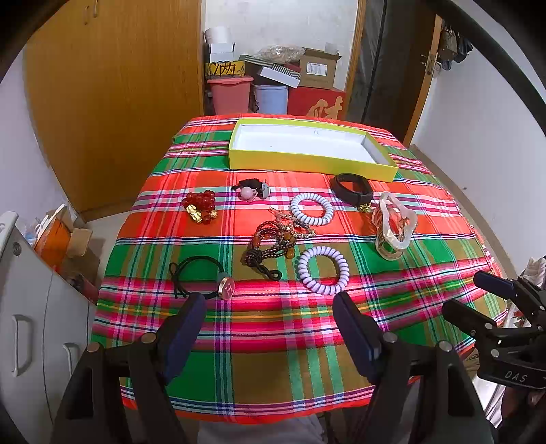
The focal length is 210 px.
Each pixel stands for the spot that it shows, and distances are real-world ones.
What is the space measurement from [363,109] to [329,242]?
77.48 inches

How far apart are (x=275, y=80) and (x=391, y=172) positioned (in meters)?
0.897

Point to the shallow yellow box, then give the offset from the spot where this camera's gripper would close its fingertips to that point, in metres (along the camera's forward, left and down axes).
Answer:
[307, 161], offset (0.163, -0.055, -0.149)

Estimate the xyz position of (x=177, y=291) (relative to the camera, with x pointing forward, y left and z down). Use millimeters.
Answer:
(176, 87, 49)

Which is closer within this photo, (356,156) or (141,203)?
(141,203)

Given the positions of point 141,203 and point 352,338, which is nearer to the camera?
point 352,338

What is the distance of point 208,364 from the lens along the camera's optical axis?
0.453 ft

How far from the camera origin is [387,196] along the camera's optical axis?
231mm

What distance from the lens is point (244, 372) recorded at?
0.137 m

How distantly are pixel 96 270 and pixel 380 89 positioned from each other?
2.453 m

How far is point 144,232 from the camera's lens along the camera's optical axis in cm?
21.6

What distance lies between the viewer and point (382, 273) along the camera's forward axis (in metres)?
0.202

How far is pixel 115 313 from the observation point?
0.498 feet

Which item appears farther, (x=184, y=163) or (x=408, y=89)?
(x=408, y=89)

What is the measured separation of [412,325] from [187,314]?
0.659ft

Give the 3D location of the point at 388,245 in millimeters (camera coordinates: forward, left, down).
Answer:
(208, -131, 8)

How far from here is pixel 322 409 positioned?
0.386 ft

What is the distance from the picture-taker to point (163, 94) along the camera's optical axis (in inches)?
21.83

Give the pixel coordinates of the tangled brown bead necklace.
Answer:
(270, 248)
